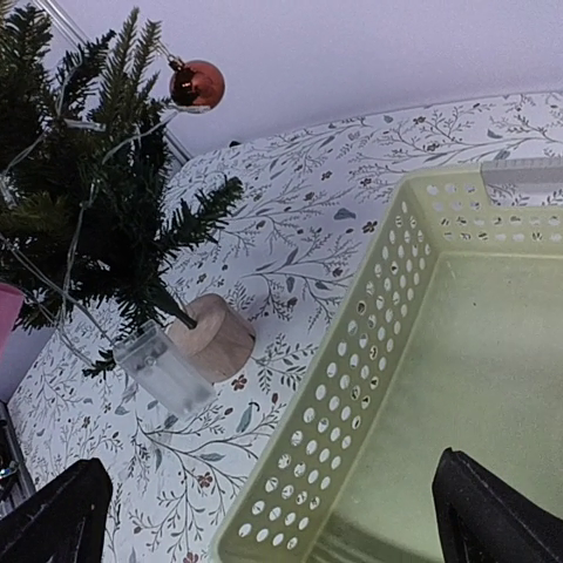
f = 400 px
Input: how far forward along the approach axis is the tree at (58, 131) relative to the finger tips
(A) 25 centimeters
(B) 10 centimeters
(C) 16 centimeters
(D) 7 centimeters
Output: C
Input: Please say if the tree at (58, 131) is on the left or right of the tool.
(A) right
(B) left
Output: B
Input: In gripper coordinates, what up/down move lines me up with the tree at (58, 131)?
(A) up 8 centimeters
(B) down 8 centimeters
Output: A
